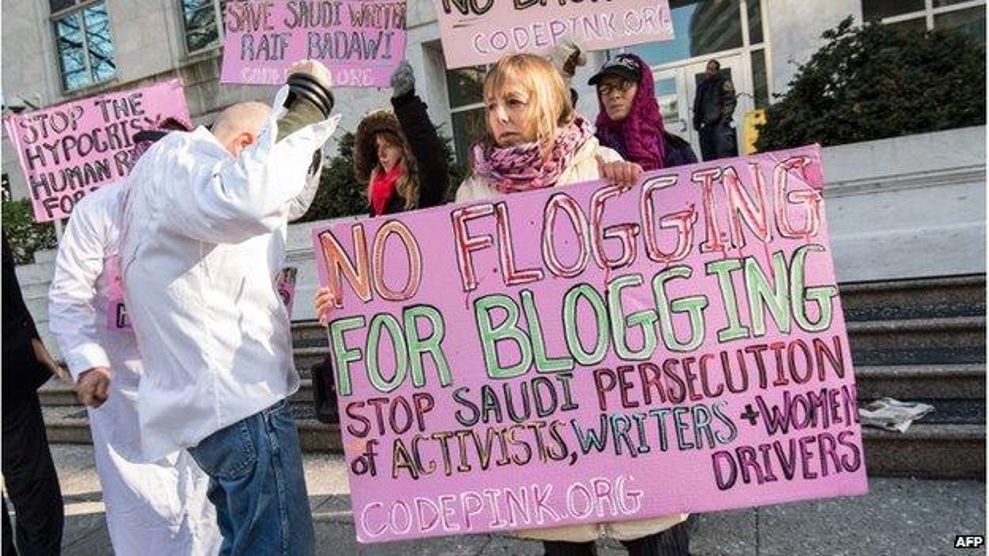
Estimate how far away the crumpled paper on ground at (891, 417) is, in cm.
342.4
